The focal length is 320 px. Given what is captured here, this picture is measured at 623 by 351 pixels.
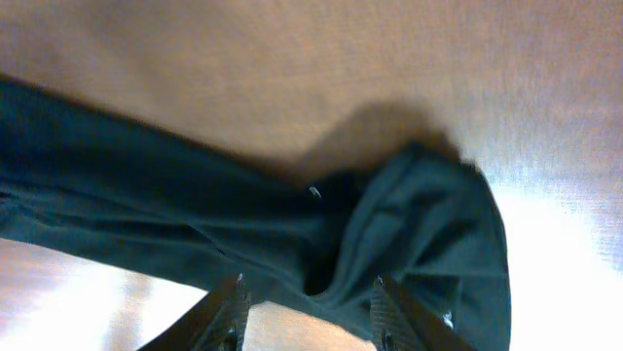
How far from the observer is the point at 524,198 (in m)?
0.251

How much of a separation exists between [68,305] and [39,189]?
188mm

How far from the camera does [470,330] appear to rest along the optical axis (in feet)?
0.889

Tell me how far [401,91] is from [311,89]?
72mm

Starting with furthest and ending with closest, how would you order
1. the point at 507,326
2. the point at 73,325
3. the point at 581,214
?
1. the point at 73,325
2. the point at 507,326
3. the point at 581,214

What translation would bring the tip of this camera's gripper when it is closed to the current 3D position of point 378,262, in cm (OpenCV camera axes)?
(5.3, 3.2, 14.5)

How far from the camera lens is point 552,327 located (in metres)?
0.276

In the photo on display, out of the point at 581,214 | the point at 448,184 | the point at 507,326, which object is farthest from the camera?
the point at 507,326

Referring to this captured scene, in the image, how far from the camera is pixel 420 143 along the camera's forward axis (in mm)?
257

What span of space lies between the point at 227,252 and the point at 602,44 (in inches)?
13.00

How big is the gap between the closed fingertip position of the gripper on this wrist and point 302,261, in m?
0.182

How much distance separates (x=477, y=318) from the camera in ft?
0.877

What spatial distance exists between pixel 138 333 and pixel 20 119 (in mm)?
289

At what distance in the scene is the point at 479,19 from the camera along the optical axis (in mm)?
223

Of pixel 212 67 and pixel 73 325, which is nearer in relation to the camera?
pixel 212 67

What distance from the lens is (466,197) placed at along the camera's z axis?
21.7 centimetres

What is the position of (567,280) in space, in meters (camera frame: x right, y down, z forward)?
(0.216, 0.088, 0.261)

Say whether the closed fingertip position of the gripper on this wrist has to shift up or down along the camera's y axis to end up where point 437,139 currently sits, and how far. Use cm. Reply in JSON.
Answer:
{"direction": "up", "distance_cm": 6.2}

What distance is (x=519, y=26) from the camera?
21.9cm

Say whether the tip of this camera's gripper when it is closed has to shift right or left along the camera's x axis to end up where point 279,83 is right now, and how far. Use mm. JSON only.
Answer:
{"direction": "left", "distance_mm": 24}

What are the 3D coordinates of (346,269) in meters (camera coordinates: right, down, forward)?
(0.028, 0.072, 0.238)

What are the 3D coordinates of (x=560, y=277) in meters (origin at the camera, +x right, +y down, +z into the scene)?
(0.211, 0.086, 0.262)

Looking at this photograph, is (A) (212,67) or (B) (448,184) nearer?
(B) (448,184)

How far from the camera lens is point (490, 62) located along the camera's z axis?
0.751 feet

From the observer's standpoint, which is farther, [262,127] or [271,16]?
[262,127]

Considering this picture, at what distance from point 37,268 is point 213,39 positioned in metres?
0.396

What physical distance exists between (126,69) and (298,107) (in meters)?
0.173
